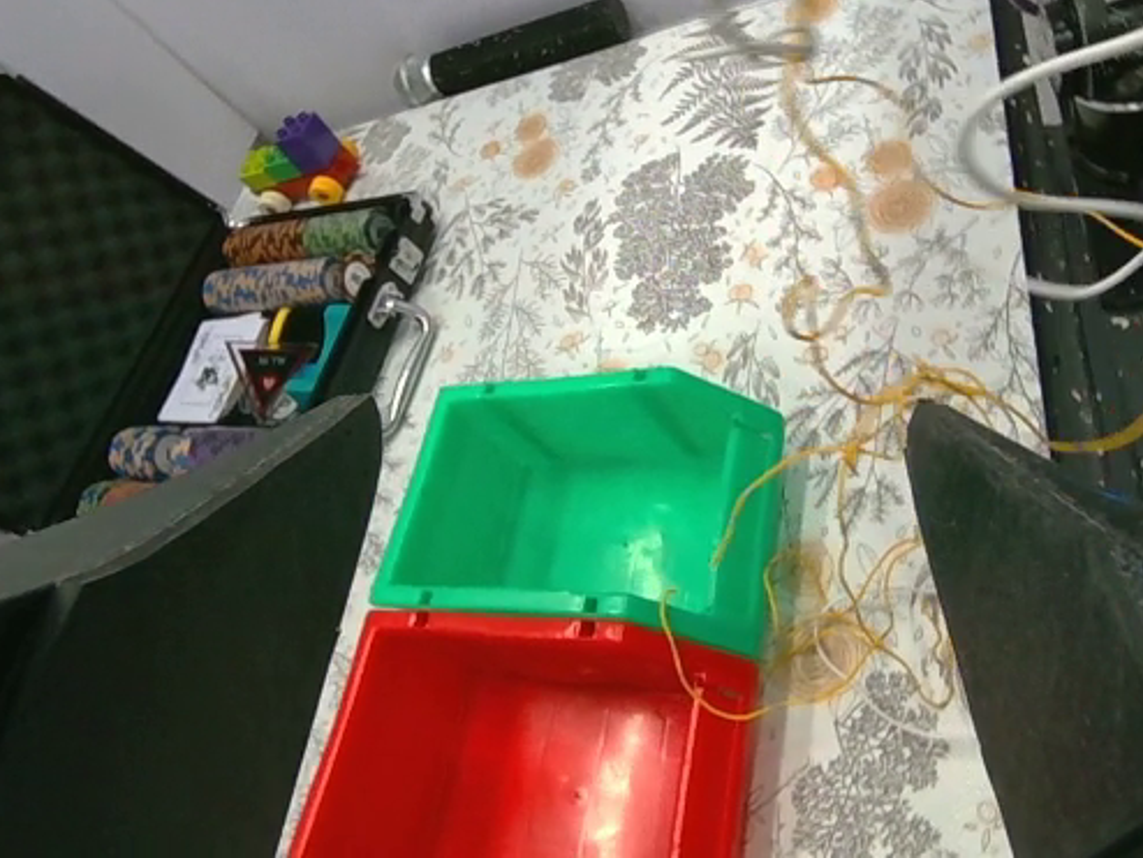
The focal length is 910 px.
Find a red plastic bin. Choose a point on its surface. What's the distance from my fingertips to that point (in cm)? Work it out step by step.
Where the fingertips would meet: at (644, 421), depth ≈ 14.9 cm
Red plastic bin: at (493, 736), depth ≈ 45.0 cm
Forward = object depth − fingertip depth = 45.0 − 14.9 = 30.1 cm
Right of the fingertips ≈ -7.8 cm
Down from the fingertips ≈ 19.4 cm
Distance = √(forward² + right² + down²) = √(30.1² + (-7.8)² + 19.4²) = 36.6 cm
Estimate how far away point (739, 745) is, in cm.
37.2
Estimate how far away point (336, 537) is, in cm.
13.0
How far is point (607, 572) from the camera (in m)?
0.476
